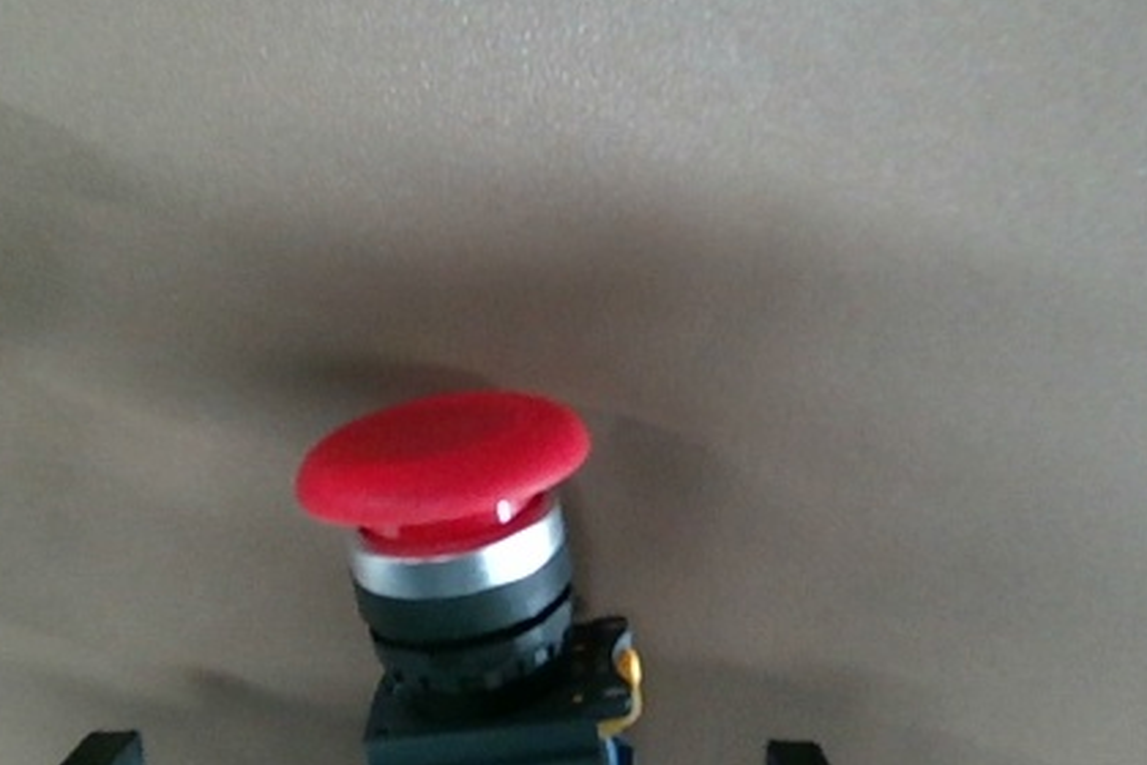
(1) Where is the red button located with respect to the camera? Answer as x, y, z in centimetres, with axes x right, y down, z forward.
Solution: [-1.1, 1.1, 13.0]
